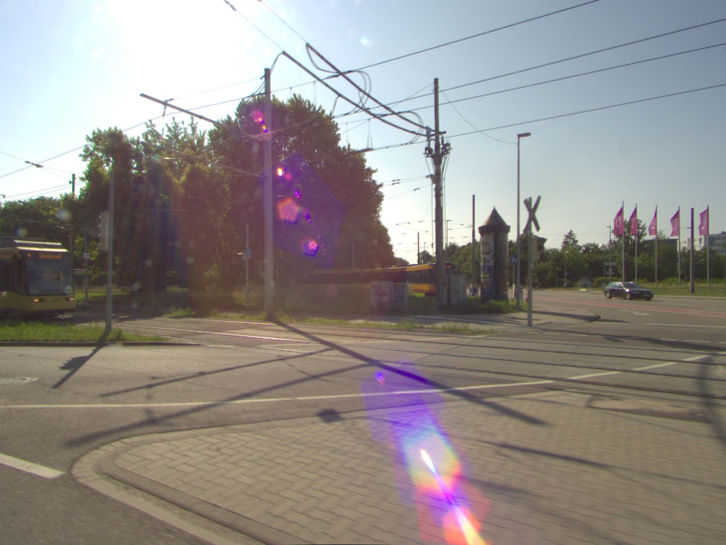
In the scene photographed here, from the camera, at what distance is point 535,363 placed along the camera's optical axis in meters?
9.10

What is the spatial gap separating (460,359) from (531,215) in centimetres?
877

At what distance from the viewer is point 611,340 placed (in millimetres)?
12425

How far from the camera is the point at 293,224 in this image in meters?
41.5

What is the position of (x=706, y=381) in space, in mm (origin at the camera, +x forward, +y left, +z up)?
(7598, -5622, -1718)

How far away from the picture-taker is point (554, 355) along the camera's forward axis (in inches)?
392

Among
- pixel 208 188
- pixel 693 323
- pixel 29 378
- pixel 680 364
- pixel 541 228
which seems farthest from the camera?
pixel 208 188

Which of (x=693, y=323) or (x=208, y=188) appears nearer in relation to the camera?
(x=693, y=323)

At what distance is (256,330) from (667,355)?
1116 cm

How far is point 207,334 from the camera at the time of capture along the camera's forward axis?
1342cm

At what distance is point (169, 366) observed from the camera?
8054 mm

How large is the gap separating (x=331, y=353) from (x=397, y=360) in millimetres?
1693

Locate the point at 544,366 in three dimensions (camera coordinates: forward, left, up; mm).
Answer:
(8794, -3498, -1742)

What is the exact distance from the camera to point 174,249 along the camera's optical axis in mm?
38768

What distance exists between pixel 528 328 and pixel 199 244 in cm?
3699

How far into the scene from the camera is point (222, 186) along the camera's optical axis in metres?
36.8

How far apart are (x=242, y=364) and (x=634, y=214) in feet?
234

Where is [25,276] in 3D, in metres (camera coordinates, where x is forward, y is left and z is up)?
(17.58, 13.90, -0.14)

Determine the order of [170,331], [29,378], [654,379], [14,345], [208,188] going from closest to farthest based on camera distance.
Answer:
1. [29,378]
2. [654,379]
3. [14,345]
4. [170,331]
5. [208,188]

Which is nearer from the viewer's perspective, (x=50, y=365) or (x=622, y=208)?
(x=50, y=365)

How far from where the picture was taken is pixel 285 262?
149 ft

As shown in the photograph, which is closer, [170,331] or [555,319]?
[170,331]

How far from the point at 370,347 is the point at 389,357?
165cm
